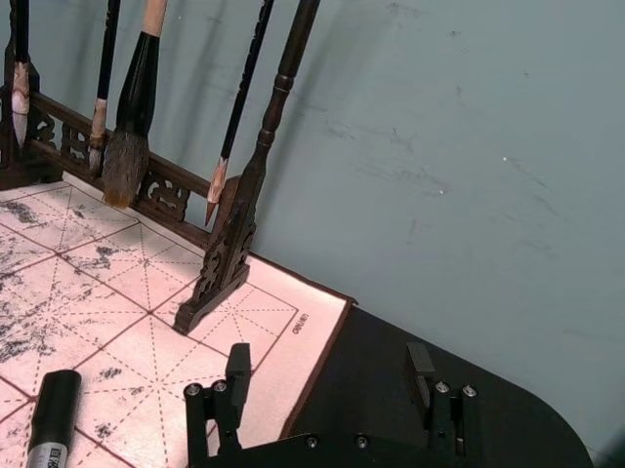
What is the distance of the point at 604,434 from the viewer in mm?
410

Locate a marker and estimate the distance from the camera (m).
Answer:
(49, 420), 0.203 m

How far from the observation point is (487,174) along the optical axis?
13.99 inches

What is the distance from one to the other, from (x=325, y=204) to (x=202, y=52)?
0.202 meters

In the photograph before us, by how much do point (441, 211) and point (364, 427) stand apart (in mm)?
211

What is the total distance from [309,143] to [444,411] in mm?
310

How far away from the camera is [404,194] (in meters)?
0.383

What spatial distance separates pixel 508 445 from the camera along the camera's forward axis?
1.047ft

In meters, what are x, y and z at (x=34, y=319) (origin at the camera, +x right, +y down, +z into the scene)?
(-0.196, 0.061, 0.271)

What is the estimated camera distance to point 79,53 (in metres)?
0.437

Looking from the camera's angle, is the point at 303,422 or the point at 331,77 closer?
the point at 303,422

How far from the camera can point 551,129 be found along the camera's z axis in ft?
1.081

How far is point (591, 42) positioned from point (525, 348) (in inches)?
11.43

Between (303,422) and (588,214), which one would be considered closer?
(303,422)

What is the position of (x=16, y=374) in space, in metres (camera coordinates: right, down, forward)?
(-0.181, 0.087, 0.234)

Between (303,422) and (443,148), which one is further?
(443,148)

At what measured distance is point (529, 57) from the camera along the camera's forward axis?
31.7 centimetres

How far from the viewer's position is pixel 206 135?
424mm
